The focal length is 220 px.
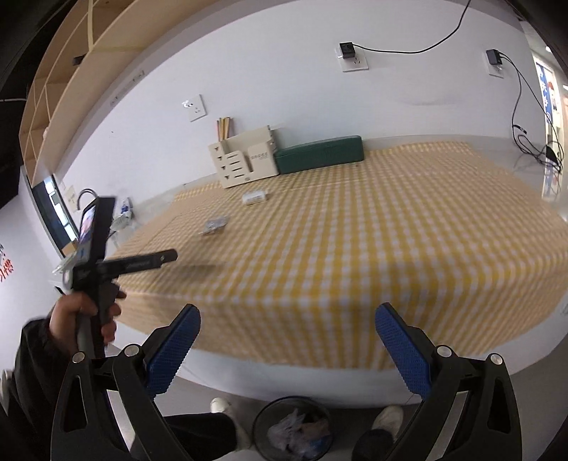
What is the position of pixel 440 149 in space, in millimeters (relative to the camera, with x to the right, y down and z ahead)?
(499, -307, 529)

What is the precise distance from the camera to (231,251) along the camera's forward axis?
35.2 cm

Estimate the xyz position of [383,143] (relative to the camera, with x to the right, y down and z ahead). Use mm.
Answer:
(320, -332, 618)

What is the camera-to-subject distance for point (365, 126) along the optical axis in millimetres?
607

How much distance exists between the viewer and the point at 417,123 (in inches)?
21.60

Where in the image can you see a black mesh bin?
[294,428]

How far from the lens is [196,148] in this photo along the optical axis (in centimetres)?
76.7

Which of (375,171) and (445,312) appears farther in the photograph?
(375,171)

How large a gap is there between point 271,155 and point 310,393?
731mm

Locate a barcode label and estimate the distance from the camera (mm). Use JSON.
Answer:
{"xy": [254, 197], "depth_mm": 502}

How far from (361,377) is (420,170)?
0.500 meters

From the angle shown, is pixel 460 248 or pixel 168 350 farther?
pixel 460 248

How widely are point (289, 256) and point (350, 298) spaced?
0.111 m

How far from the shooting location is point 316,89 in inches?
22.33

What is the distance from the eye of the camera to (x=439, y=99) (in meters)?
0.469

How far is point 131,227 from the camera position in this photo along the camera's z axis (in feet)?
3.271

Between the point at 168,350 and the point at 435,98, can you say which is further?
the point at 435,98

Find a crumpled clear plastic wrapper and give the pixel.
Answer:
[213,225]

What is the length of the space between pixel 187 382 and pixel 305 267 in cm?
111.5

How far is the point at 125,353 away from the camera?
0.195ft
